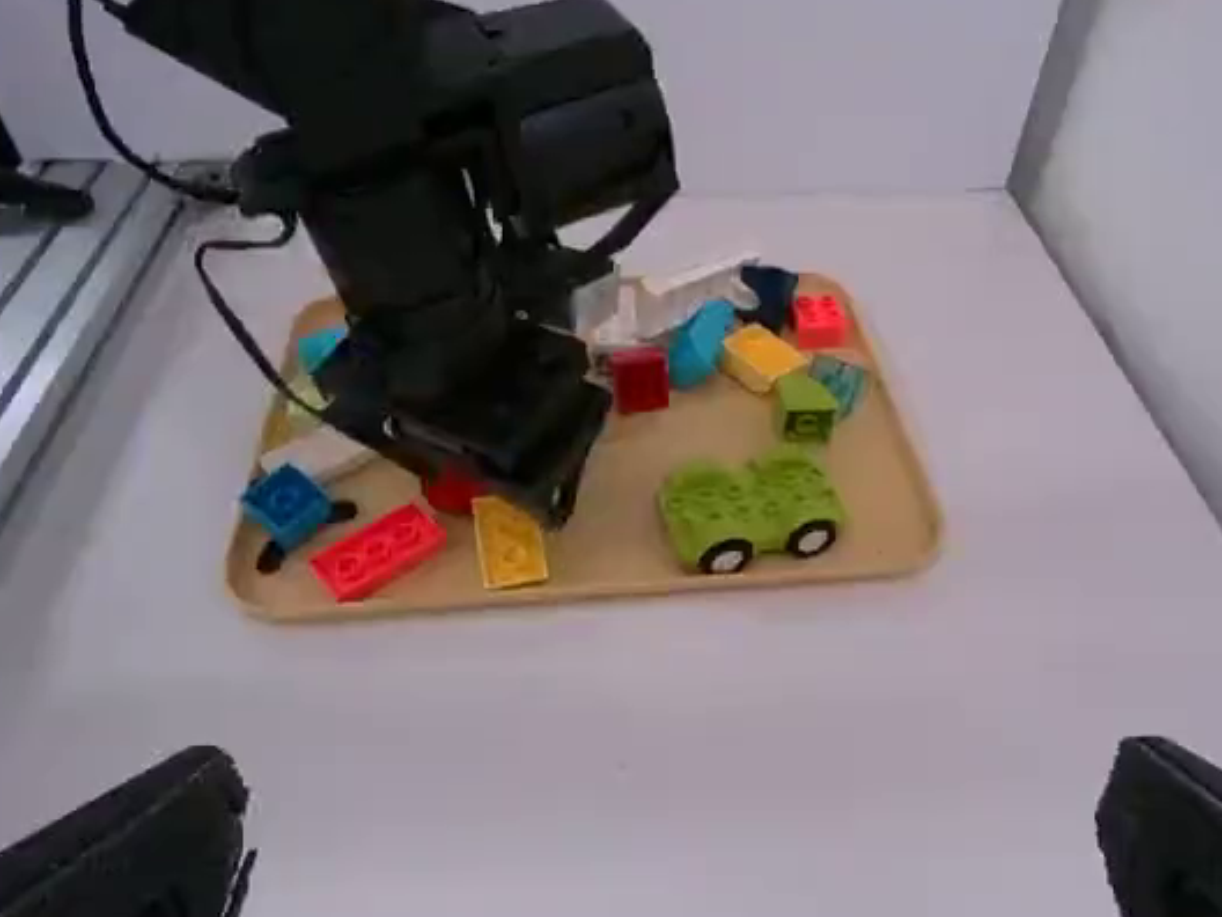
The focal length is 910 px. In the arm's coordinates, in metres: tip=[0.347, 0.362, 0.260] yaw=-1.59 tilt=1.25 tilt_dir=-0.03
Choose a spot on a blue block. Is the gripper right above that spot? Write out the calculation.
Blue block: at (285, 503)
Going straight down, the gripper lands: below the image
Offset right in the image ~ -0.193 m
Offset up in the image ~ 0.277 m
Image right, in the arm's axes = (cos(yaw), sin(yaw)) = (cos(-1.59), sin(-1.59)) = (-0.019, -1.000)
Image up, in the arm's axes = (-sin(yaw), cos(yaw)) = (1.000, -0.019)
Move = offset right * image right + offset up * image up = -0.193 * (-0.019, -1.000) + 0.277 * (1.000, -0.019) = (0.281, 0.188) m
New position = tip + move = (0.347, 0.362) + (0.281, 0.188) = (0.628, 0.550) m
Length of the move = sqrt(0.281**2 + 0.188**2) = 0.338 m
Lined up (within 0.02 m)? 0.338 >= 0.02, so no
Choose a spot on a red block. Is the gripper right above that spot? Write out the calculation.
Red block: at (376, 552)
Going straight down, the gripper lands: below the image
Offset right in the image ~ -0.144 m
Offset up in the image ~ 0.257 m
Image right, in the arm's axes = (cos(yaw), sin(yaw)) = (cos(-1.59), sin(-1.59)) = (-0.019, -1.000)
Image up, in the arm's axes = (-sin(yaw), cos(yaw)) = (1.000, -0.019)
Move = offset right * image right + offset up * image up = -0.144 * (-0.019, -1.000) + 0.257 * (1.000, -0.019) = (0.260, 0.139) m
New position = tip + move = (0.347, 0.362) + (0.260, 0.139) = (0.607, 0.501) m
Length of the move = sqrt(0.260**2 + 0.139**2) = 0.295 m
Lined up (within 0.02 m)? 0.295 >= 0.02, so no
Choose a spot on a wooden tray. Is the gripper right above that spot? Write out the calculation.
Wooden tray: at (899, 556)
Going straight down, the gripper lands: below the image
Offset right in the image ~ 0.132 m
Offset up in the image ~ 0.272 m
Image right, in the arm's axes = (cos(yaw), sin(yaw)) = (cos(-1.59), sin(-1.59)) = (-0.019, -1.000)
Image up, in the arm's axes = (-sin(yaw), cos(yaw)) = (1.000, -0.019)
Move = offset right * image right + offset up * image up = 0.132 * (-0.019, -1.000) + 0.272 * (1.000, -0.019) = (0.269, -0.137) m
New position = tip + move = (0.347, 0.362) + (0.269, -0.137) = (0.616, 0.225) m
Length of the move = sqrt(0.269**2 + (-0.137)**2) = 0.302 m
Lined up (within 0.02 m)? 0.302 >= 0.02, so no
